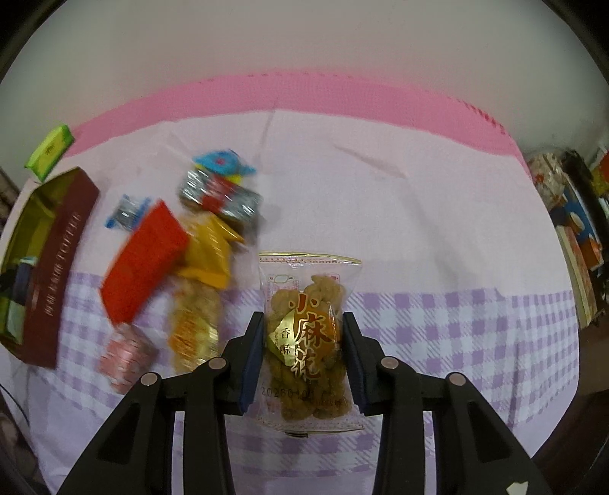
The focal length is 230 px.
Question: does point (376, 419) sit further than 70 mm away from the lens
Yes or no?
Answer: Yes.

Question: does point (296, 102) sit further than 200 mm away from the lens
Yes or no?
Answer: Yes.

Question: does point (473, 177) sit further than 600 mm away from the lens
Yes or no?
Answer: No.

Question: does point (366, 119) sit further than 430 mm away from the lens
Yes or no?
Answer: No.

Question: does point (213, 278) sit further than 80 mm away from the lens
Yes or no?
Answer: Yes.

Question: does point (214, 186) sit further than 100 mm away from the lens
Yes or no?
Answer: Yes.

Question: Judging from the image, how far is point (473, 177) from point (376, 419)?
Answer: Approximately 300 mm.

Question: Depth of point (397, 404) from the viewer?
Answer: Approximately 55 mm.

